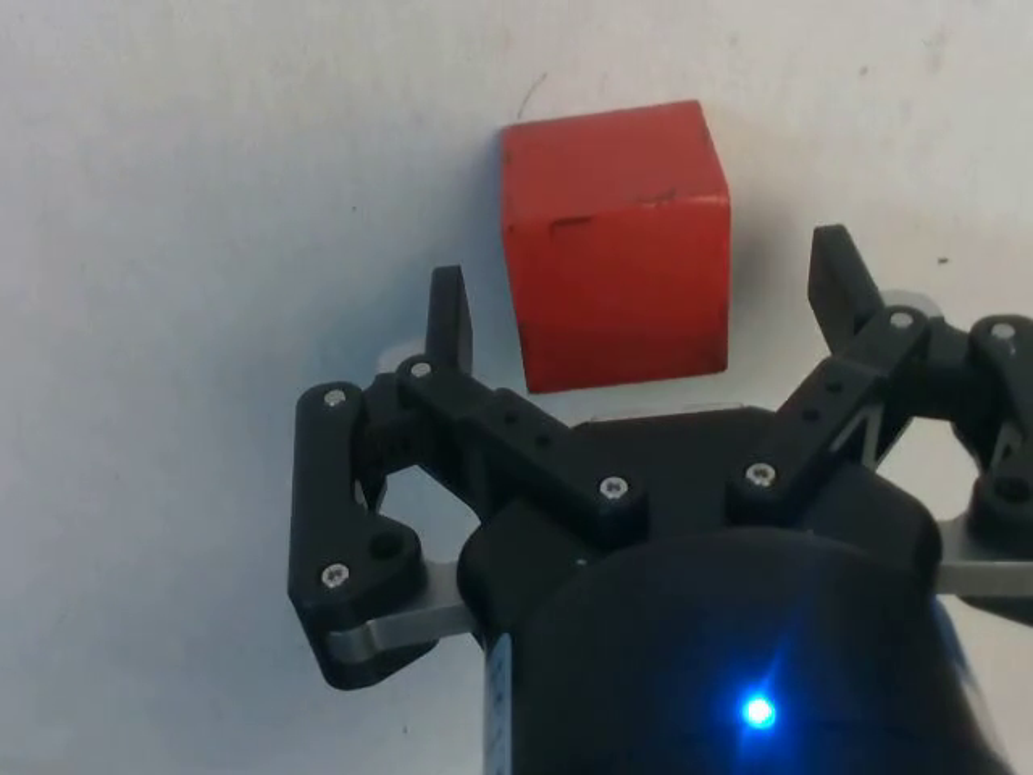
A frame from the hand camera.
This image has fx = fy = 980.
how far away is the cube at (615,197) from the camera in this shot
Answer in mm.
about 212 mm

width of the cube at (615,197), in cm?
about 4.8 cm

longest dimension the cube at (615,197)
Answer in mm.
about 67 mm

